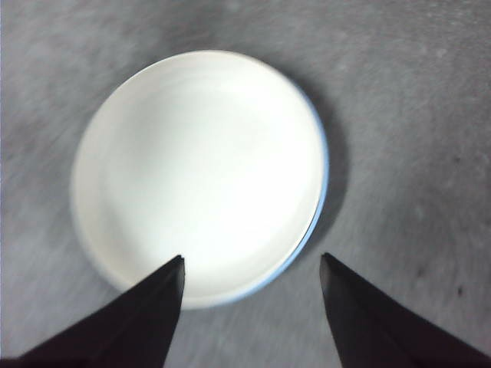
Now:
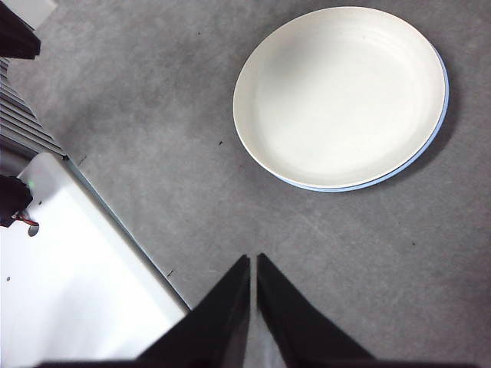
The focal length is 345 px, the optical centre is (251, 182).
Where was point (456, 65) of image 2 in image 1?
[330, 97]
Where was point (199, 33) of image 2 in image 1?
[36, 109]
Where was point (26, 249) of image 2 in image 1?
out of view
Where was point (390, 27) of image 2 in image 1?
[240, 69]
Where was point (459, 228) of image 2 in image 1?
hidden
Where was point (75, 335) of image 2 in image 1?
out of view
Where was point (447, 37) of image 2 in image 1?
[312, 62]
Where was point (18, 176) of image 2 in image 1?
out of view
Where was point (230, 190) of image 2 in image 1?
hidden
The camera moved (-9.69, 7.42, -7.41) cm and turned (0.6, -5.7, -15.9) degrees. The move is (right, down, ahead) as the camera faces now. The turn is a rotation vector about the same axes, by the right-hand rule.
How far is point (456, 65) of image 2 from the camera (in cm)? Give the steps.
Same point in image 1: (330, 97)
Lens distortion: small
With the camera's turn undone = (330, 97) rotated by (-0.6, 5.7, 15.9) degrees = (387, 129)
Parallax in x = 387 - 456 = -69 px
Pixels from centre = 387 - 251 = 136 px
Depth = (focal length × move right - pixels from centre × move ahead) / parallax = (345 × (-9.69) - 136 × (-7.41)) / (-69) = (-3343.05 - (-1007.76)) / (-69) = -2335.29 / (-69) = 33.8 cm
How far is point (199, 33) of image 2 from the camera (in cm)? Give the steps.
Same point in image 1: (36, 109)
Lens distortion: small
With the camera's turn undone = (36, 109) rotated by (-0.6, 5.7, 15.9) degrees = (107, 68)
Parallax in x = 107 - 199 = -92 px
Pixels from centre = 107 - 251 = -144 px
Depth = (focal length × move right - pixels from centre × move ahead) / parallax = (345 × (-9.69) - (-144) × (-7.41)) / (-92) = (-3343.05 - 1067.04) / (-92) = -4410.09 / (-92) = 47.9 cm
